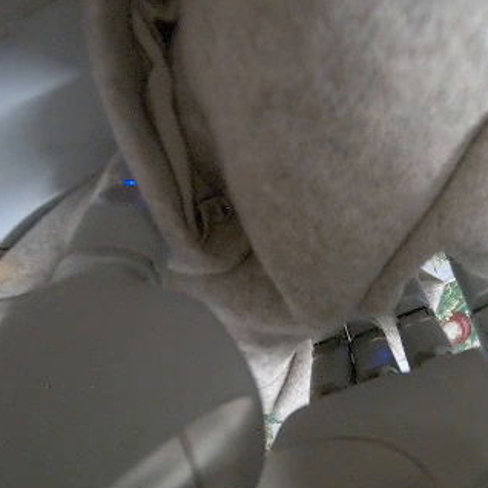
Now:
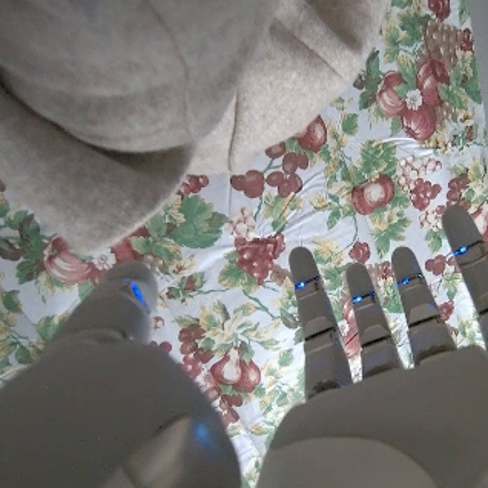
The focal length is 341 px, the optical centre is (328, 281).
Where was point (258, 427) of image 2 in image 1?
out of view
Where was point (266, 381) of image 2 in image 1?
out of view
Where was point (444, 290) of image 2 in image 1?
out of view
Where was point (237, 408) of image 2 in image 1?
out of view
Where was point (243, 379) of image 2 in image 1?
out of view
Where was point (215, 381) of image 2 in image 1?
out of view
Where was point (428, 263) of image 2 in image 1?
out of view
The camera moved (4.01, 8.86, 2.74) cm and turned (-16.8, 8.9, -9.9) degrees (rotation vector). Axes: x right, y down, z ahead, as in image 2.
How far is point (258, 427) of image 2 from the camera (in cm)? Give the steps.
Same point in image 1: out of view, so can't triangulate
Depth ≈ 66.8 cm
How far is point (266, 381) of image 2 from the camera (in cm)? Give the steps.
Same point in image 1: out of view, so can't triangulate
Depth ≈ 64.9 cm
